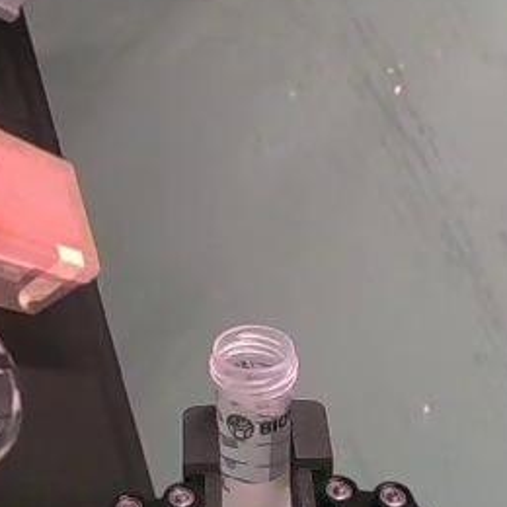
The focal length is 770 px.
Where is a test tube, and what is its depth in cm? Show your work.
Position in the image: (254, 363)
Opposite edges: (221, 455), (289, 455)
Apparent span = 289 - 221 = 68 px
True span ~ 1.3 cm
Distance from the camera = focal length * true span / apparent span = 770 * 1.3 / 68 = 14.7 cm
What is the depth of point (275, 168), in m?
0.886
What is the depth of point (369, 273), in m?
0.785
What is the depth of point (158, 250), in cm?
94.8
